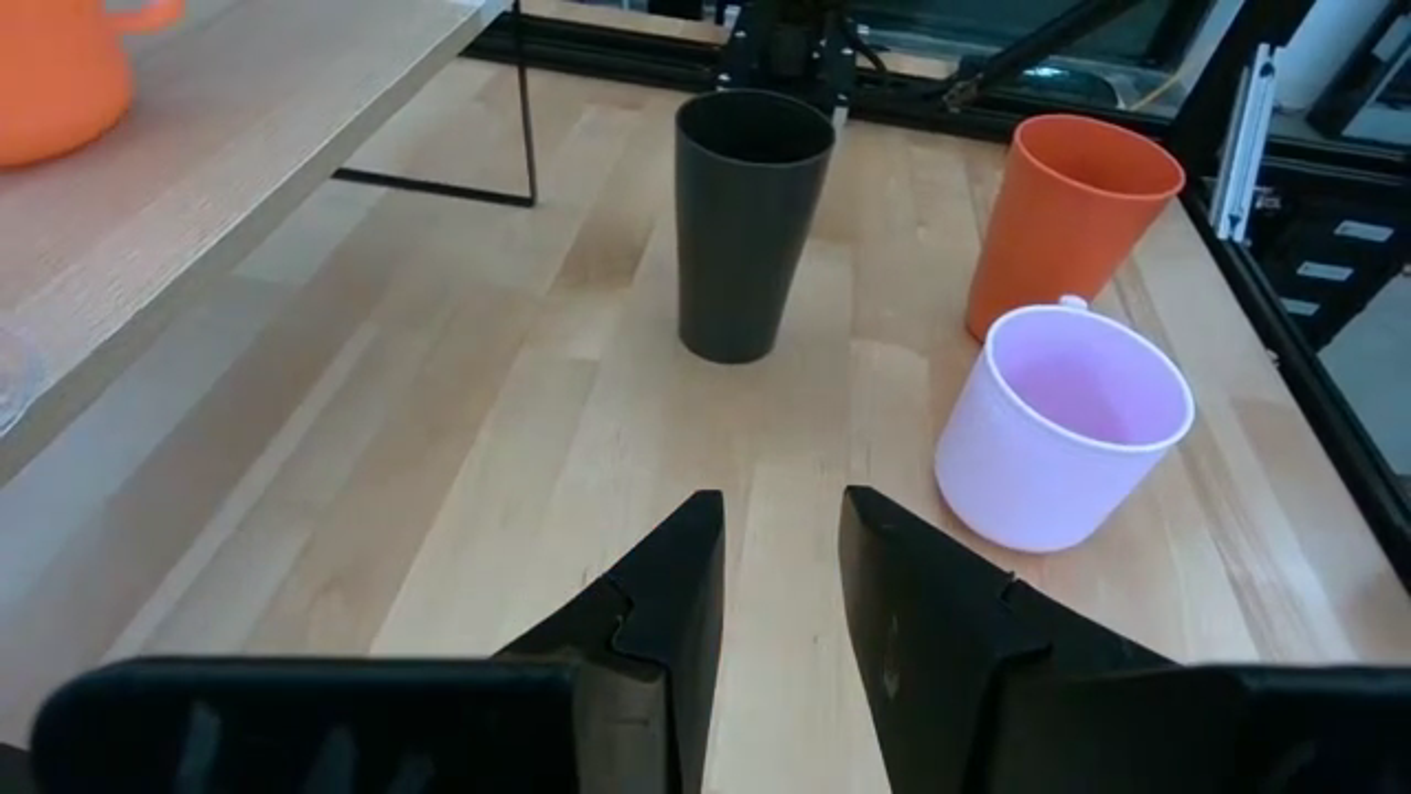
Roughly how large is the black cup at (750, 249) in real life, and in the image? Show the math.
Physical size ≈ 14.4 cm
Opposite edges: (746, 361), (757, 90)
Apparent size = √((757 − 746)² + (361 − 90)²) = 271 px
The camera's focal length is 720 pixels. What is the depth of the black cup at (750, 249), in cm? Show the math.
Distance = focal length × physical size / apparent size = 720 × 14.4 / 271 = 38.3 cm
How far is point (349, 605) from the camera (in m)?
0.29
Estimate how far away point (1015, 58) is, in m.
0.61
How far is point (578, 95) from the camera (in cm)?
63.4
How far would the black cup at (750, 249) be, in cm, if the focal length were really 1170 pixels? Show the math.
Distance = focal length × physical size / apparent size = 1170 × 14.4 / 271 = 62.2 cm
